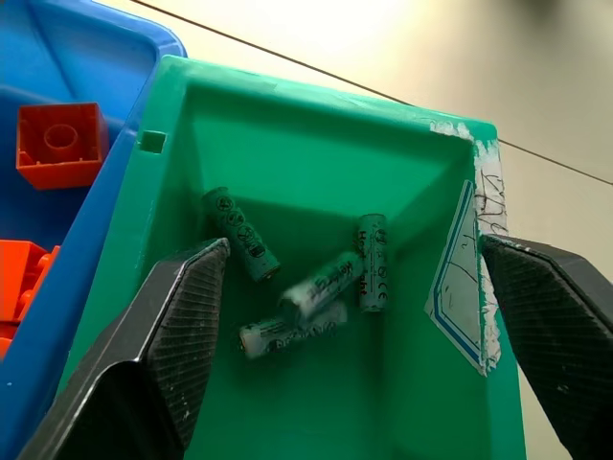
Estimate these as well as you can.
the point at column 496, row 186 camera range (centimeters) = 13.2
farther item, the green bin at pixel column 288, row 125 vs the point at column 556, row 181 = point at column 556, row 181
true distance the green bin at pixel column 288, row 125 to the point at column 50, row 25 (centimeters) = 10.6
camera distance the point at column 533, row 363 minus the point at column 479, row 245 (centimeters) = -4.5
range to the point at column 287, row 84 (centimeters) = 12.8
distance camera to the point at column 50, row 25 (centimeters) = 14.9
